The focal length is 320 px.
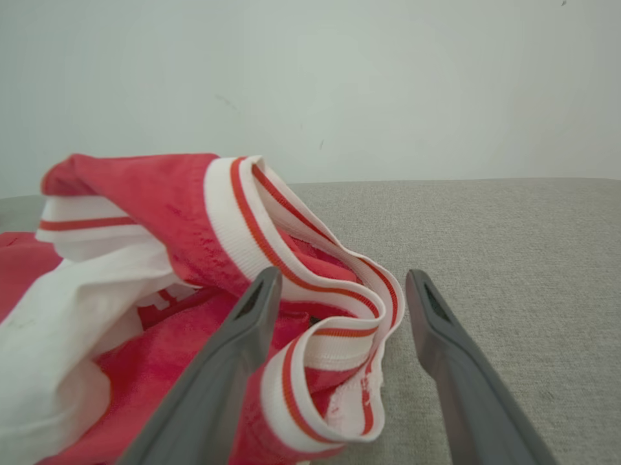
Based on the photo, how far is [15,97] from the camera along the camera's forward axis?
25.61 inches

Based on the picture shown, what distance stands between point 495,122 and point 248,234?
550 millimetres

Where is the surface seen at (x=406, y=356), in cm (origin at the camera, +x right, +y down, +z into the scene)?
(5.2, 6.8, 17.1)

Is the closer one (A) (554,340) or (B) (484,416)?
(B) (484,416)

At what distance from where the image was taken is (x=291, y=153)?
60.6cm

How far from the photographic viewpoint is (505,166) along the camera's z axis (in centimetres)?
54.5

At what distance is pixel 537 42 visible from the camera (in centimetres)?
43.7

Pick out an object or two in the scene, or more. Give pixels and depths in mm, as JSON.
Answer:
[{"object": "red cloth", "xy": [179, 213], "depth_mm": 119}]

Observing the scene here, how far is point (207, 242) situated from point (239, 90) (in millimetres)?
517

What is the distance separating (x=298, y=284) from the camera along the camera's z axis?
0.406 feet

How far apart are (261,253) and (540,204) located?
1.019ft

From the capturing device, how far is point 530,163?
532mm

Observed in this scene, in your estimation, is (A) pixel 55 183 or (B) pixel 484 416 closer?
(B) pixel 484 416

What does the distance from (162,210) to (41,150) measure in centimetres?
78.6

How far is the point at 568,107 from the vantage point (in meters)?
0.47

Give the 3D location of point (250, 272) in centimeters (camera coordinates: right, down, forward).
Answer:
(-2.1, 1.4, 11.7)

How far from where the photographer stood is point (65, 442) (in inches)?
4.40

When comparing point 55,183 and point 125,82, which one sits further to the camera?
point 125,82
